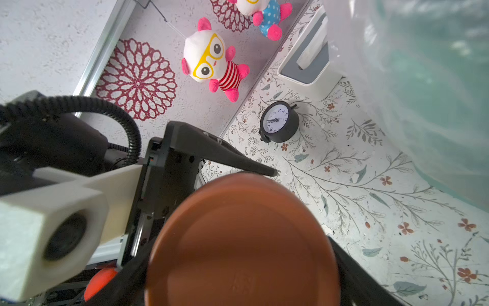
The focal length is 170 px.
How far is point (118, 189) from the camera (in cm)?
11.3
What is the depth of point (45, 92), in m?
0.410
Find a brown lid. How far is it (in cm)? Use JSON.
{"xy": [242, 249], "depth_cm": 6.9}
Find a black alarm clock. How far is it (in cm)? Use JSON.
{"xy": [279, 122], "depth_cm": 40.1}
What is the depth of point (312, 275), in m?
0.069
